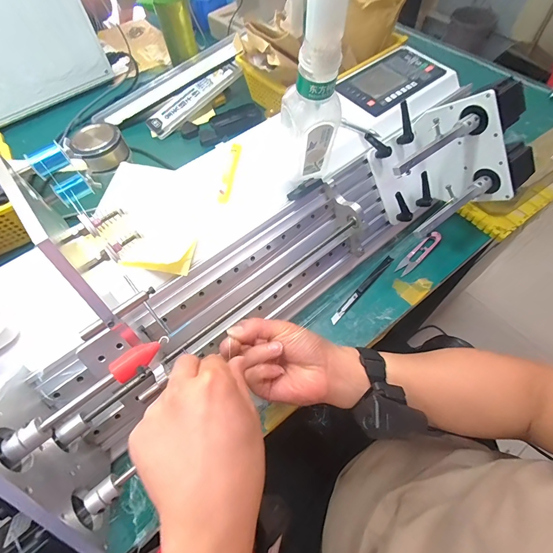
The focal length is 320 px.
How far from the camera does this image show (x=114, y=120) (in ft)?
2.336

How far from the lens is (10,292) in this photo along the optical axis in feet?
1.187

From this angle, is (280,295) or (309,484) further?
(309,484)

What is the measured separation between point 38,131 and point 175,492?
850 mm

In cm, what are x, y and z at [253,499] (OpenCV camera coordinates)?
(-1.6, 15.1, 21.8)

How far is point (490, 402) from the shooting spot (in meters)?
0.340

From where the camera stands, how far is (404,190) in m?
0.488

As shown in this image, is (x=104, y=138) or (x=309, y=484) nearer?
(x=104, y=138)

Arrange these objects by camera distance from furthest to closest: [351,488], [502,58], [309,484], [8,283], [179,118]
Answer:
[502,58]
[179,118]
[309,484]
[351,488]
[8,283]

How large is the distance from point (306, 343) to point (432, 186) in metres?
0.333

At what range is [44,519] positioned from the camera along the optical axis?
0.237 m

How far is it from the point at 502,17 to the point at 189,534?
8.285 feet

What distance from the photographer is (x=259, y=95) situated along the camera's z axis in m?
0.689

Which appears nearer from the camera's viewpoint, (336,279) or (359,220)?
(359,220)

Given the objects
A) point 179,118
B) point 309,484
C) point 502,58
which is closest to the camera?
point 309,484

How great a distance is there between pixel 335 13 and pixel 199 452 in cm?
35.2

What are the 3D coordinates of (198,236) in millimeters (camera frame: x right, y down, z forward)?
(-99, -50, 406)

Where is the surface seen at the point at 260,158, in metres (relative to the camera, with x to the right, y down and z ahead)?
(-0.022, -0.154, 0.421)

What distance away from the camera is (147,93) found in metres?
0.727

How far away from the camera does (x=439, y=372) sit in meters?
0.351

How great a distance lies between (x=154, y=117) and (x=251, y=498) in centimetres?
73.1

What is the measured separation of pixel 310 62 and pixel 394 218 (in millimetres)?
259

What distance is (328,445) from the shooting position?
54.2cm
